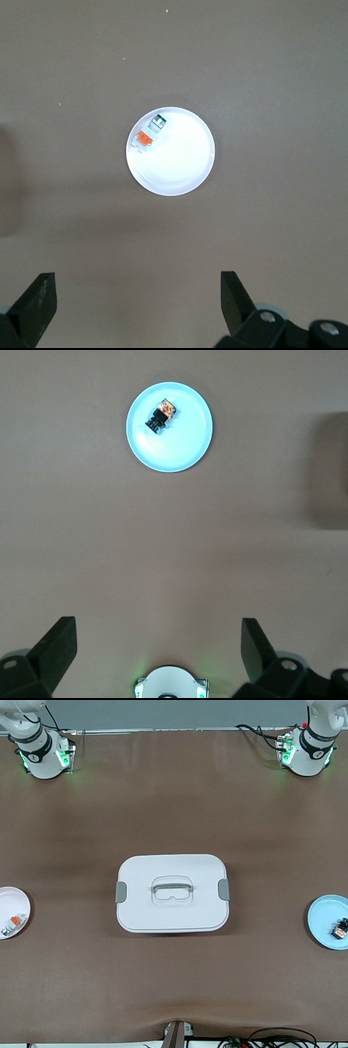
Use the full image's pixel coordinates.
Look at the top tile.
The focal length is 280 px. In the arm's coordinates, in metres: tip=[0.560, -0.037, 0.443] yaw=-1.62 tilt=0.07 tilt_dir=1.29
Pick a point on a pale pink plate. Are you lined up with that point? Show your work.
Pale pink plate: at (180, 171)
Spot straight below the gripper: (163, 182)
Gap right in the image ≈ 0.037 m
Gap up in the image ≈ 0.023 m
Image right, in the arm's axes = (cos(yaw), sin(yaw)) = (cos(-1.62), sin(-1.62)) = (-0.049, -0.999)
Image up, in the arm's axes = (-sin(yaw), cos(yaw)) = (0.999, -0.049)
Move = gap right × image right + gap up × image up = 0.037 × (-0.049, -0.999) + 0.023 × (0.999, -0.049) = (0.021, -0.038) m
Goal = tip + move = (0.560, -0.037) + (0.021, -0.038) = (0.581, -0.075) m
Length of the move = √(0.021² + (-0.038)²) = 0.043 m
Lined up (within 0.02 m)? 0.043 ≥ 0.02, so no
